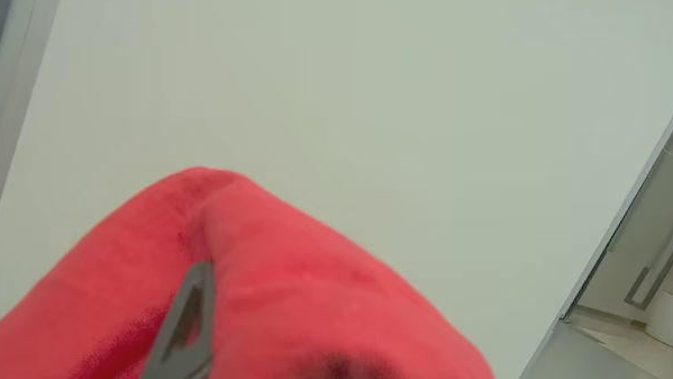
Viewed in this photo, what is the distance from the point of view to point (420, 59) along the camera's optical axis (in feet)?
2.135

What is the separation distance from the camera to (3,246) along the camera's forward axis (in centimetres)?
45.0

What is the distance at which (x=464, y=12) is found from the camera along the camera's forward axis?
2.173 ft

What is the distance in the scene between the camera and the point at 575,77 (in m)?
0.805

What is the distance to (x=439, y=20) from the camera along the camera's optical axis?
25.43 inches

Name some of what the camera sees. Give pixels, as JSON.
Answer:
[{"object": "red garment", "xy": [371, 359]}]

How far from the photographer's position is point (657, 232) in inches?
164.05

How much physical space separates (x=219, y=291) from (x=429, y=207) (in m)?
0.667

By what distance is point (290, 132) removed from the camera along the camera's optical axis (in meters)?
0.586

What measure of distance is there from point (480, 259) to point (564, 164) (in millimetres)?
176

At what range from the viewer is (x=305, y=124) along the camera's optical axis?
59.3 cm

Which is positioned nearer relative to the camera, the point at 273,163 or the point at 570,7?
the point at 273,163

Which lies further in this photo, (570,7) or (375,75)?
(570,7)

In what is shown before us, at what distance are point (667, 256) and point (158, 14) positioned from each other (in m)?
4.575

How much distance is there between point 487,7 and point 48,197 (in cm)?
51.5

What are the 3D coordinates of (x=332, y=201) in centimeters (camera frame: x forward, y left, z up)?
(64.8, 0.6, -1.5)

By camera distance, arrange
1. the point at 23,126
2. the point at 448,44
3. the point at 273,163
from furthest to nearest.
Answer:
the point at 448,44
the point at 273,163
the point at 23,126

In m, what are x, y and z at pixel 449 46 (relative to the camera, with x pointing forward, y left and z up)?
(0.666, -0.122, 0.157)
